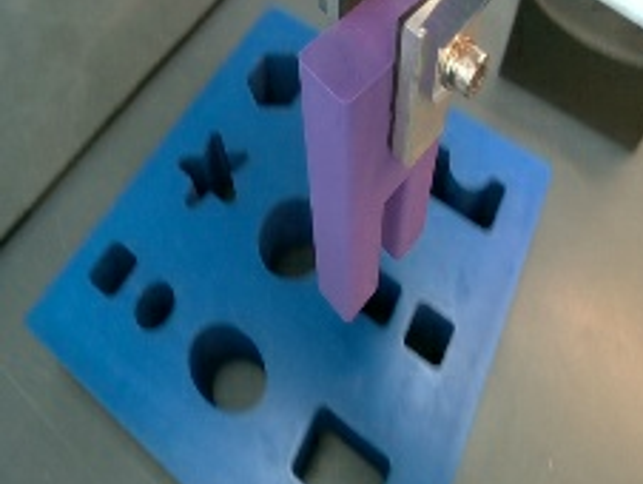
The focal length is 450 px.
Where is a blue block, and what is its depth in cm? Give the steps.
Pixel: (197, 271)
Edges: (148, 165), (475, 417)
Apparent size = √((475 − 148)² + (417 − 165)²) = 413 px
Real size ≈ 22.8 cm
Depth = focal length × real size ÷ apparent size = 450 × 22.8 ÷ 413 = 24.8 cm
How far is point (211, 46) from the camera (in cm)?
40.4
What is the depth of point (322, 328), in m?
0.246
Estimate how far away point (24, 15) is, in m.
0.320
